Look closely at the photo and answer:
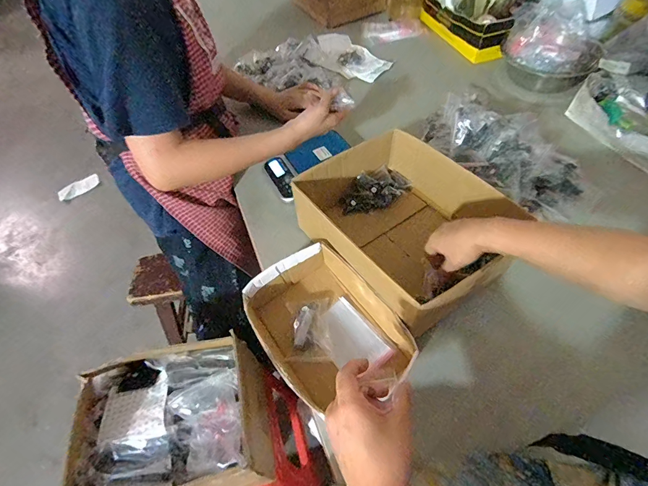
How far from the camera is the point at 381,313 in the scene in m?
0.556

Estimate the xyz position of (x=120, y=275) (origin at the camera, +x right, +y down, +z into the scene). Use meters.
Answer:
(-1.213, 0.193, 2.102)

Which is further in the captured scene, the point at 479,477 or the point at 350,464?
the point at 479,477

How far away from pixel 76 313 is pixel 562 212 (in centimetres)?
216.4

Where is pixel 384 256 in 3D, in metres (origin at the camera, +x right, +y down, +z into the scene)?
(0.115, 0.025, 0.675)

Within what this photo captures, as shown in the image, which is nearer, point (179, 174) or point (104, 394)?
point (179, 174)

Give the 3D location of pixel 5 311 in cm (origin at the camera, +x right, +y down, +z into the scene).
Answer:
(-159.4, 34.2, 176.6)

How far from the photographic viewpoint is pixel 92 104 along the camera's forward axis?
2.052ft

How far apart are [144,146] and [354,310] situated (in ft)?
1.420

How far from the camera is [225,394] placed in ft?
2.189

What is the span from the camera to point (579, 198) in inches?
28.14

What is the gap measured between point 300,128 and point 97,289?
1871 mm

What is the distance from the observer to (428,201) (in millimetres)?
724

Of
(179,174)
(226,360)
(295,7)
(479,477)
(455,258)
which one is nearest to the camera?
(479,477)

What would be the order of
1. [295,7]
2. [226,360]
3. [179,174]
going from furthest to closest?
[295,7]
[226,360]
[179,174]

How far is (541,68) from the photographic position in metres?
0.956

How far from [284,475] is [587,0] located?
58.48 inches

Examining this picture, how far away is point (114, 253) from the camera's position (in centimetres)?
213.3

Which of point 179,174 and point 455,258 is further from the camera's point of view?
point 179,174

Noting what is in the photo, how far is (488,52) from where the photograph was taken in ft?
3.366

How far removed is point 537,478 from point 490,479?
5.7 centimetres

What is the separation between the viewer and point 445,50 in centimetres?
110.8

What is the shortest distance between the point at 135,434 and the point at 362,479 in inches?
20.36
